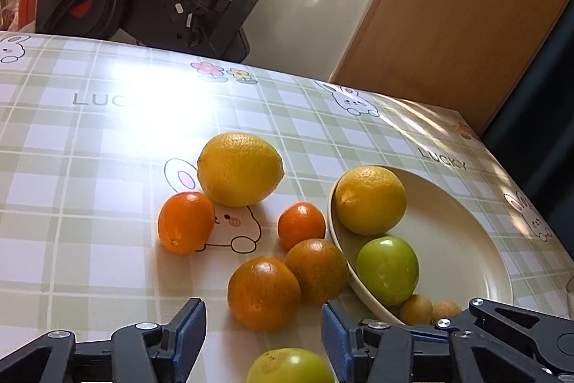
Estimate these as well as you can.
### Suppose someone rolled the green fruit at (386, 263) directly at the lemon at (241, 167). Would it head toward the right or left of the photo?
left

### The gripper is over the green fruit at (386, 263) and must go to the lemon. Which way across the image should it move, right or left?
left

